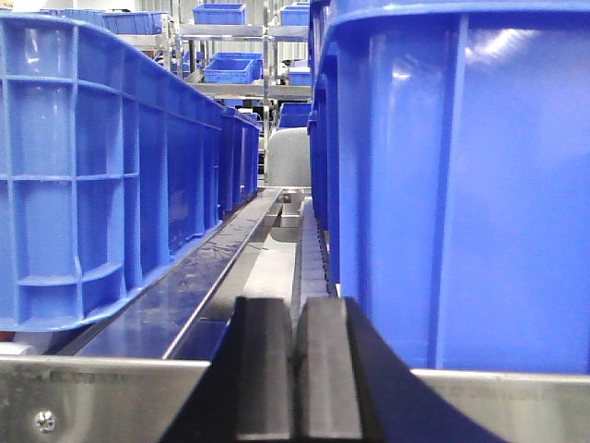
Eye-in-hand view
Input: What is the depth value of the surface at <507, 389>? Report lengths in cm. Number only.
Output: 19.0
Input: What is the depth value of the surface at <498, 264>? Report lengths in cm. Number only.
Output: 19.7
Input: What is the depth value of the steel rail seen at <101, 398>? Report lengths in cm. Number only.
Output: 20.8
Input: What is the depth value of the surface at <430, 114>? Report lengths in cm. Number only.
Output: 19.0
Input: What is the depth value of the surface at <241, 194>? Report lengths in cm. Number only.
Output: 83.0
